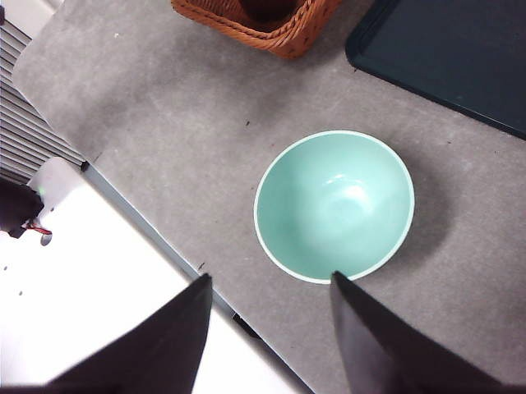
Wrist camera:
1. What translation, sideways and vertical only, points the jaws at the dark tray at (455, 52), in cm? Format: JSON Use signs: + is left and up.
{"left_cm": -16.5, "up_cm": 7.1}
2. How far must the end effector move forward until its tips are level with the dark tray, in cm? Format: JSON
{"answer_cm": 25.1}
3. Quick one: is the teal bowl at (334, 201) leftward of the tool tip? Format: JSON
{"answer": false}
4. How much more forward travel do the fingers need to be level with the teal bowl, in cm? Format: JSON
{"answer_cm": 20.1}
